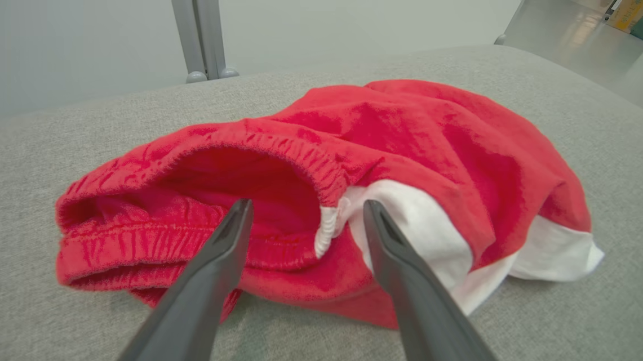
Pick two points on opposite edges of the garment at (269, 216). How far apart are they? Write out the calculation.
True span: about 23.6 cm
Edges: (60, 238), (581, 184)
Apparent span = sqrt((581 - 60)^2 + (238 - 184)^2) = 524 px
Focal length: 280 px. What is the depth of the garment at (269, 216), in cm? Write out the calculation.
Depth = focal length * true span / apparent span = 280 * 23.6 / 524 = 12.6 cm
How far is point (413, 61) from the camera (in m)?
0.353
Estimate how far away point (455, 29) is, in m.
0.778
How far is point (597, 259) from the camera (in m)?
0.139
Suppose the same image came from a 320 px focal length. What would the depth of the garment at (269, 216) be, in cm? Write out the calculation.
Depth = focal length * true span / apparent span = 320 * 23.6 / 524 = 14.4 cm
